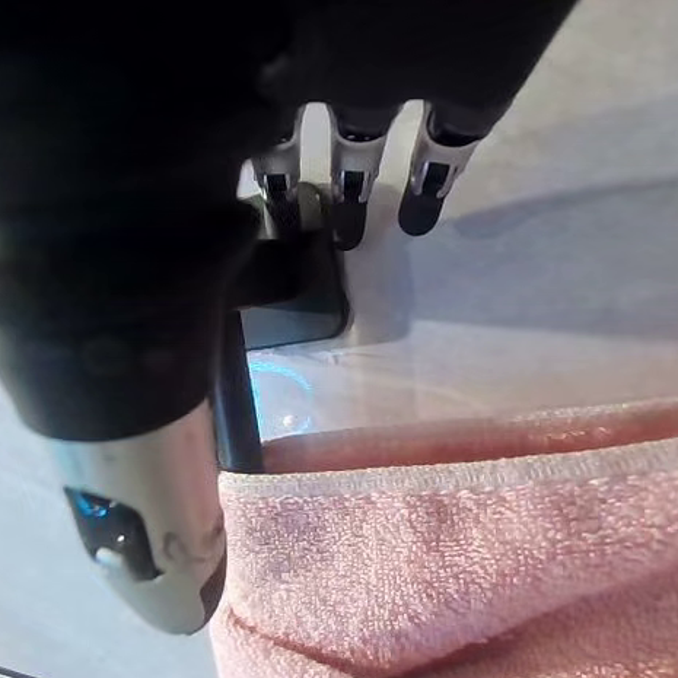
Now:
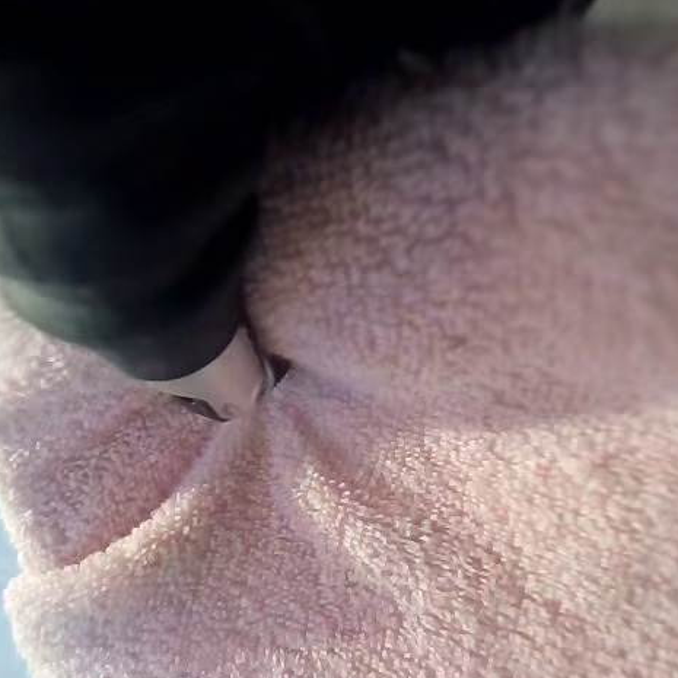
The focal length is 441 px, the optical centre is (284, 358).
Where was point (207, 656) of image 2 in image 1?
out of view
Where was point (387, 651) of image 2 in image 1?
out of view
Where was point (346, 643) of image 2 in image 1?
out of view
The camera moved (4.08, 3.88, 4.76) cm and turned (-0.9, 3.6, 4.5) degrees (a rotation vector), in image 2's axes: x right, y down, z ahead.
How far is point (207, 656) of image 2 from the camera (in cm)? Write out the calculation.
Same point in image 1: out of view, so can't triangulate
Depth ≈ 9.2 cm
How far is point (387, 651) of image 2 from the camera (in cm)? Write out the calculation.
Same point in image 1: out of view, so can't triangulate
Depth ≈ 8.6 cm
